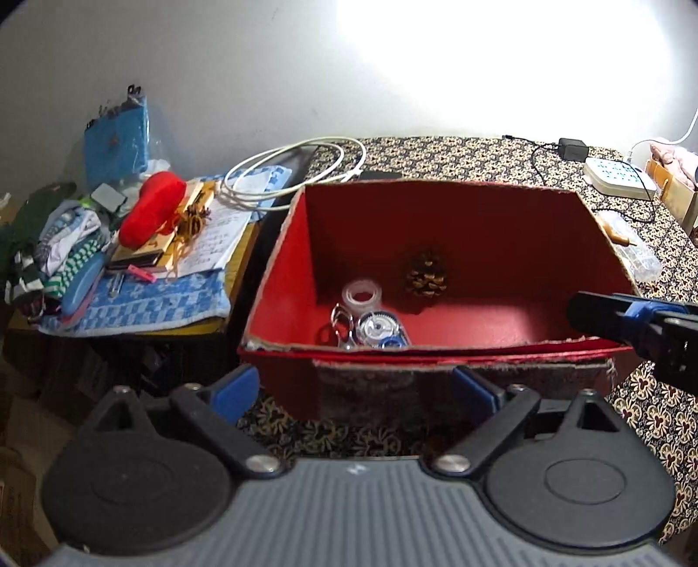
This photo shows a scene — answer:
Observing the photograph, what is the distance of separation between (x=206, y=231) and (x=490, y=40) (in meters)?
0.636

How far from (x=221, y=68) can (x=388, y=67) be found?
34.1 centimetres

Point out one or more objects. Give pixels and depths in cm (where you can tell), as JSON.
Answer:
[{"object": "red-lined cardboard box", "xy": [283, 279], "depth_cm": 25.0}, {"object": "red plush", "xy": [150, 207], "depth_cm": 43.4}, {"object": "metal clip", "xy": [342, 321], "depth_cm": 33.3}, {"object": "clear tape roll", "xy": [361, 295]}, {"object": "correction-tape dispenser", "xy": [378, 329], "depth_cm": 31.4}, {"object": "white cable", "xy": [296, 170]}]

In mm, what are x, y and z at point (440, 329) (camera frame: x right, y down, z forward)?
(81, 40, 317)

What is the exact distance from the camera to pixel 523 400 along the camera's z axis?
0.272 feet

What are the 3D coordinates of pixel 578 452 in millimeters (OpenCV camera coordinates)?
(49, 37, 54)

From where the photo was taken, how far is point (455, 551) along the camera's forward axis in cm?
3.7

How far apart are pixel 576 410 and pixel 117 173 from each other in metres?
0.824

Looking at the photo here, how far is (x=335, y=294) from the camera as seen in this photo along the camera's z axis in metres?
0.356

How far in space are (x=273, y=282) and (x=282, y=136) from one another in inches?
21.04

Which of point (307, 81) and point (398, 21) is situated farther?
point (307, 81)

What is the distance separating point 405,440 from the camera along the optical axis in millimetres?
251

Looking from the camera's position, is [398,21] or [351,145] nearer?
[398,21]

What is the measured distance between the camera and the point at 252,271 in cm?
45.7

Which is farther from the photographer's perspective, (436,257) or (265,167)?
(265,167)

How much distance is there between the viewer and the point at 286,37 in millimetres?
472

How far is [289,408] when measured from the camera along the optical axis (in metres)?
0.244

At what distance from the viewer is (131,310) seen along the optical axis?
403mm
